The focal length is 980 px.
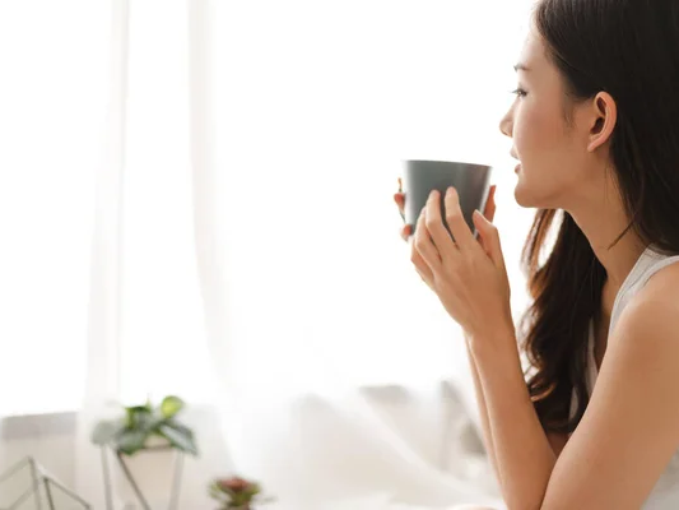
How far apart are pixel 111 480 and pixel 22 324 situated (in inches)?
15.7

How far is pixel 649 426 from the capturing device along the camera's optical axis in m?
1.03

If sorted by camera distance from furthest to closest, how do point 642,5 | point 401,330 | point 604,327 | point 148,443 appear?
1. point 401,330
2. point 148,443
3. point 604,327
4. point 642,5

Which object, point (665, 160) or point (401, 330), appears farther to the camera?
point (401, 330)

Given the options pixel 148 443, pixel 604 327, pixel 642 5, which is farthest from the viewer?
pixel 148 443

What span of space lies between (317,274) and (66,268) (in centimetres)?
58

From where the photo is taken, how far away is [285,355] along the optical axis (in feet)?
7.63

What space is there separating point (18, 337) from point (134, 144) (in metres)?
0.49

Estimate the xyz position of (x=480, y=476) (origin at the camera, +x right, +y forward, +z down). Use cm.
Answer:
(36, 246, 56)

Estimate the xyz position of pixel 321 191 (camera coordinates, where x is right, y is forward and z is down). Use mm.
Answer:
(-43, 2354, -152)

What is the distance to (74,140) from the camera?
217cm

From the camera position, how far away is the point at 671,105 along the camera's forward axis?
1080mm

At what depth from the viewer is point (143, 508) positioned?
217 cm

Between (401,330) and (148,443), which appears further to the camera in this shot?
(401,330)

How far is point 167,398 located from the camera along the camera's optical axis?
2111mm

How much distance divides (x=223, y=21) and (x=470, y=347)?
4.29 ft

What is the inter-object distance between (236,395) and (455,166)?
129cm

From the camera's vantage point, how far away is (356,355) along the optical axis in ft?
7.87

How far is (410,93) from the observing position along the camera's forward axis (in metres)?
2.41

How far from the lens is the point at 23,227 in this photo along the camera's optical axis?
2.14 meters

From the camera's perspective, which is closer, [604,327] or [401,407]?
[604,327]

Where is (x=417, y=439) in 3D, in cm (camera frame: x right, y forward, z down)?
(20, 246, 46)

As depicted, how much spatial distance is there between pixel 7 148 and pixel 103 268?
328 millimetres
